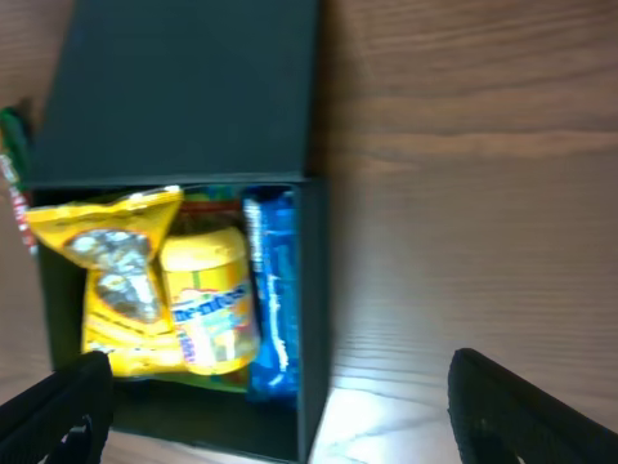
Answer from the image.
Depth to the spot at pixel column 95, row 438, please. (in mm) 83 millimetres.
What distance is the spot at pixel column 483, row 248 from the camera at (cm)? 29.6 centimetres.
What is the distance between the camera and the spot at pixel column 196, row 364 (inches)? 10.7 inches.
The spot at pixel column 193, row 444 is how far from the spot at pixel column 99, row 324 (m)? 0.111 metres.
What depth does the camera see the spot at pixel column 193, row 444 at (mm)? 280 millimetres.
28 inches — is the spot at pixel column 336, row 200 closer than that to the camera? Yes.
